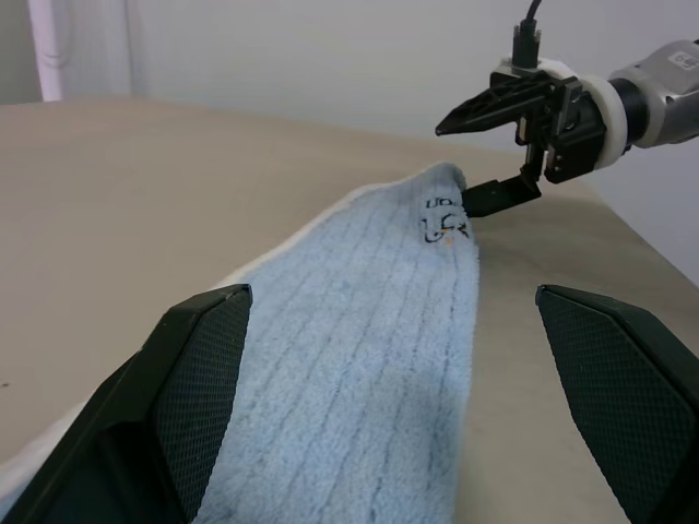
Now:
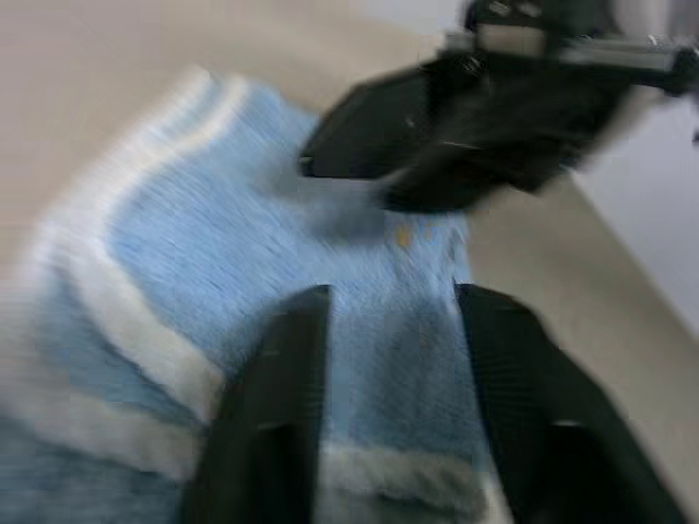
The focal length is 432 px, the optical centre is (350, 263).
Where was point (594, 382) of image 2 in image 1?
on the gripper
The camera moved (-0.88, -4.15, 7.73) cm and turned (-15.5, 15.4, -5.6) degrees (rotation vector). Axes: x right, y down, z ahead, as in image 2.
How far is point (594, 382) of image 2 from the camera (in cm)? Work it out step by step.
Match in image 1: it moves with the camera, so can't triangulate
Depth: about 7.3 cm
